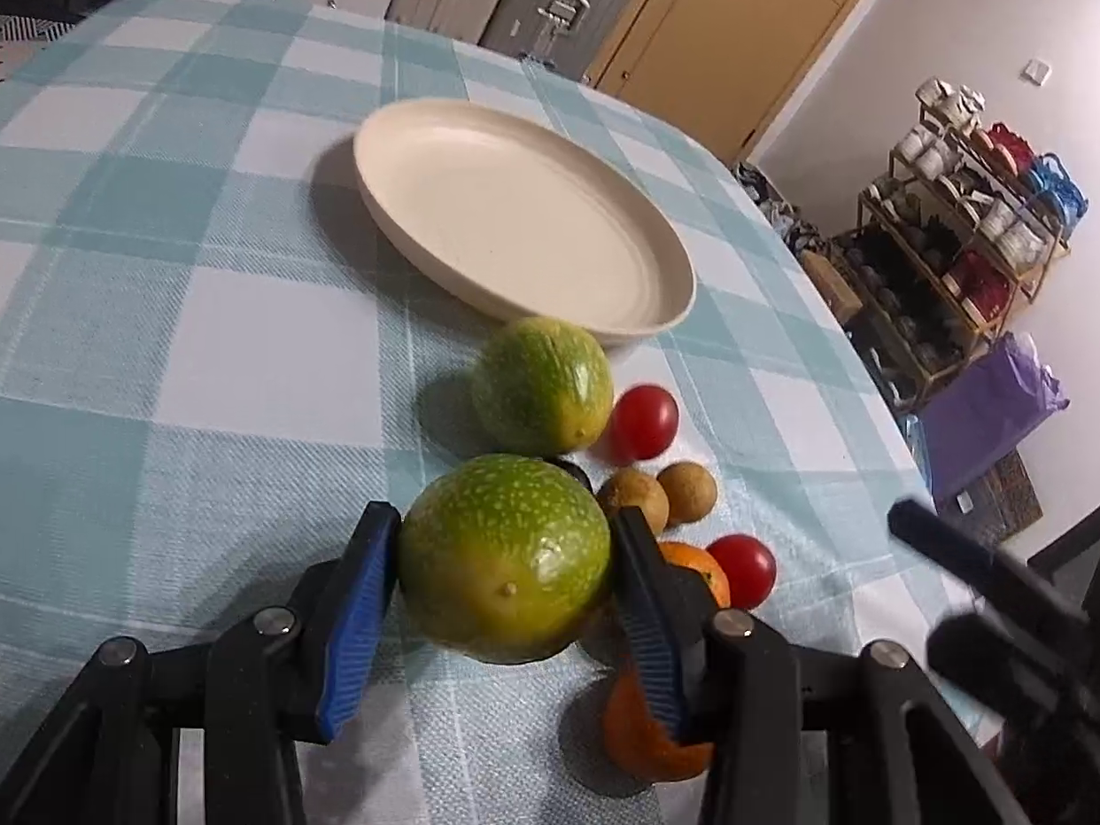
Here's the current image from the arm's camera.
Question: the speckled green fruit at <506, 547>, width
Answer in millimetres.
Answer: 42 millimetres

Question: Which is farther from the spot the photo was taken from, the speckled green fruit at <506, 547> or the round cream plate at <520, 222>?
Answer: The round cream plate

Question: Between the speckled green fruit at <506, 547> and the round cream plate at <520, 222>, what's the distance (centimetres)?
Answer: 22.7 centimetres

